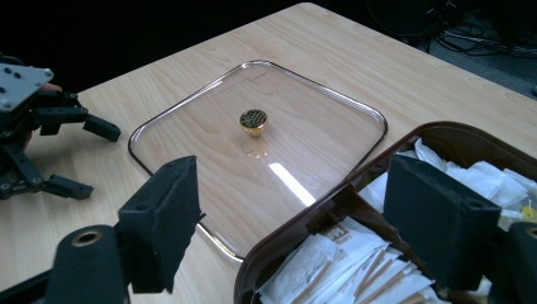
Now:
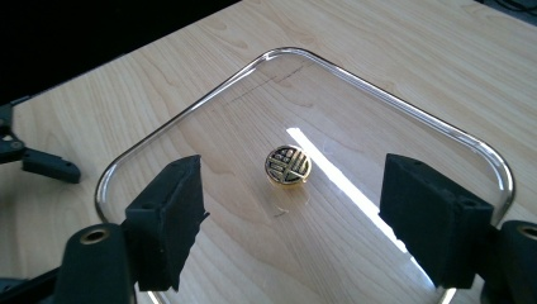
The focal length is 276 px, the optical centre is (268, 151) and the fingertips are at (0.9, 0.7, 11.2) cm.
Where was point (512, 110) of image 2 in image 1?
[394, 93]
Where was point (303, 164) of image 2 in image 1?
[262, 118]
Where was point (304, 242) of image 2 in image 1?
[264, 165]
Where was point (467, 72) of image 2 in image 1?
[372, 74]
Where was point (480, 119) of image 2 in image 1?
[376, 99]
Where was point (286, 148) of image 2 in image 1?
[253, 111]
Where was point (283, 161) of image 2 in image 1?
[250, 118]
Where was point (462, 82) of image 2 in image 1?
[368, 79]
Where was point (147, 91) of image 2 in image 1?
[159, 88]
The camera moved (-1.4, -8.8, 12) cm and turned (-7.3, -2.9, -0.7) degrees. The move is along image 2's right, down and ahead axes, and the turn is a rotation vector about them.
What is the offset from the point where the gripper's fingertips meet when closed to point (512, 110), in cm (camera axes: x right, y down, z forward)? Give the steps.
In image 1: (394, 93)
Lens distortion: small
Corrected for the turn = (394, 93) rotated by (7.3, 2.9, 0.7) degrees = (417, 55)
Disparity in x = 417 - 512 = -95 px
Pixels from centre = 417 - 268 = 149 px
Depth = (focal length * move right - pixels from centre * move ahead) / disparity = (276 * (-1.4) - 149 * 12) / (-95) = (-386.4 - 1788) / (-95) = -2174.4 / (-95) = 22.9 cm
Right of the camera ~ 20.5 cm
Down from the camera ~ -3.4 cm
Offset = (right, down, depth) - fingertips = (20.5, -3.4, 22.9) - (0.9, 0.7, 11.2) = (19.6, -4.1, 11.7) cm
If I closed now, would that point be between the fingertips? no
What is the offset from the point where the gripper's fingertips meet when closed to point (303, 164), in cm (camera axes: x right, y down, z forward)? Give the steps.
In image 1: (262, 118)
Lens distortion: small
Corrected for the turn = (262, 118) rotated by (7.3, 2.9, 0.7) degrees = (277, 82)
Disparity in y = 82 - 164 = -82 px
Pixels from centre = 82 - 151 = -69 px
Depth = (focal length * move down - pixels from centre * move ahead) / disparity = (276 * (-8.8) - (-69) * 12) / (-82) = (-2428.8 - (-828)) / (-82) = -1600.8 / (-82) = 19.5 cm
Right of the camera = (x - centre x) * depth / focal length = (303 - 268) * 19.5 / 276 = 2.5 cm
Down from the camera = (y - centre y) * depth / focal length = (164 - 151) * 19.5 / 276 = 0.9 cm
Offset = (right, down, depth) - fingertips = (2.5, 0.9, 19.5) - (0.9, 0.7, 11.2) = (1.6, 0.2, 8.3) cm
If I closed now, would that point be between the fingertips? no
